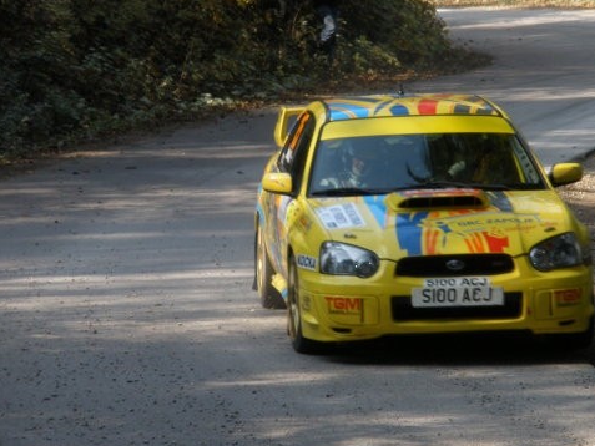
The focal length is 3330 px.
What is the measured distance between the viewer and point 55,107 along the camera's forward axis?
4392cm

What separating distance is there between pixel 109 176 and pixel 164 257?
31.8ft

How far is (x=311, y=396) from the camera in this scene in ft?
61.0

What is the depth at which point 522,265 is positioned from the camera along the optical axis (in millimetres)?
19875

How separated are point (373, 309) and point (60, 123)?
2449 centimetres

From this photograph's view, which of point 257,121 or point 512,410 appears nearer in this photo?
point 512,410

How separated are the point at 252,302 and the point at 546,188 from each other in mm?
3527

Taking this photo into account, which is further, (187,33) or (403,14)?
(403,14)

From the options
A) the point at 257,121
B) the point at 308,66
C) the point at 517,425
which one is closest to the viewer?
the point at 517,425

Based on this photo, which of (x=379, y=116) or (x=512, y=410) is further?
(x=379, y=116)

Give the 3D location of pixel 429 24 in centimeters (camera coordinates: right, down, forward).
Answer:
(264, -398, 6654)

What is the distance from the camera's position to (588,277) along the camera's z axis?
20291 millimetres

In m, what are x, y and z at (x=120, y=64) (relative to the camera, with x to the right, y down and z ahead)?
(-2.58, -2.32, 48.60)

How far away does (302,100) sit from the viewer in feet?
167

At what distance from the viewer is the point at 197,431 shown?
1704cm

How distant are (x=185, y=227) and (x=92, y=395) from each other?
42.3ft

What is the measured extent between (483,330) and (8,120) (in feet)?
75.1

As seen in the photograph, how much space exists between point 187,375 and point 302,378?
696 mm

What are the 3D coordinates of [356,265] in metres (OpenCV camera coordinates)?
(0.35, 0.26, 19.97)

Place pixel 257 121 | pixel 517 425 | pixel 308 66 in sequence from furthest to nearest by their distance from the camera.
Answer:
pixel 308 66 → pixel 257 121 → pixel 517 425

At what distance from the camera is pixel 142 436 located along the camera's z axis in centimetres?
1684

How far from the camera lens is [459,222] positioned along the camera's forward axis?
2019cm

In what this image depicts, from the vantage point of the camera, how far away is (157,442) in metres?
16.6
